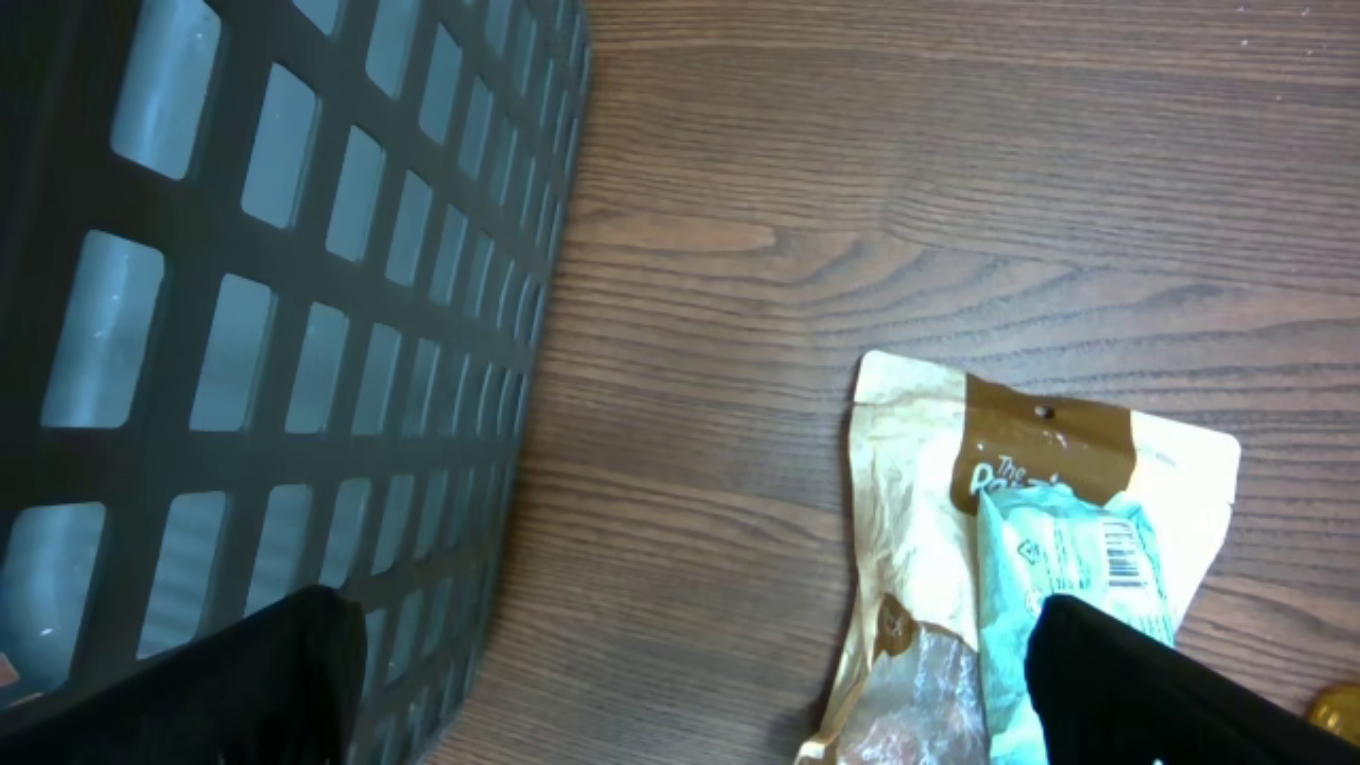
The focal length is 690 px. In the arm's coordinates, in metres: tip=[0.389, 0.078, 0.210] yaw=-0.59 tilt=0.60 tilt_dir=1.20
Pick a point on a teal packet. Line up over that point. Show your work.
Teal packet: pixel (1065, 545)
Where the gripper would land: (747, 521)
Gap right in the image ≈ 0.116 m
Gap up in the image ≈ -0.003 m
Image right, in the arm's axes = (cos(yaw), sin(yaw)) = (cos(-0.59), sin(-0.59)) = (0.831, -0.556)
Image up, in the arm's axes = (-sin(yaw), cos(yaw)) = (0.556, 0.831)
Move = gap right · image right + gap up · image up = 0.116 · (0.831, -0.556) + (-0.003) · (0.556, 0.831) = (0.095, -0.067) m
New position = tip + move = (0.389, 0.078) + (0.095, -0.067) = (0.484, 0.011) m
Distance to move = √(0.095² + (-0.067)²) = 0.116 m
Already lined up (within 0.02 m)? 0.116 ≥ 0.02, so no
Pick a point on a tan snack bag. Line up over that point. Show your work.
Tan snack bag: pixel (957, 436)
Where the gripper would land: (747, 521)
Gap right in the image ≈ 0.084 m
Gap up in the image ≈ 0.036 m
Image right, in the arm's axes = (cos(yaw), sin(yaw)) = (cos(-0.59), sin(-0.59)) = (0.831, -0.556)
Image up, in the arm's axes = (-sin(yaw), cos(yaw)) = (0.556, 0.831)
Move = gap right · image right + gap up · image up = 0.084 · (0.831, -0.556) + 0.036 · (0.556, 0.831) = (0.090, -0.017) m
New position = tip + move = (0.389, 0.078) + (0.090, -0.017) = (0.479, 0.061) m
Distance to move = √(0.090² + (-0.017)²) = 0.092 m
Already lined up (within 0.02 m)? 0.092 ≥ 0.02, so no
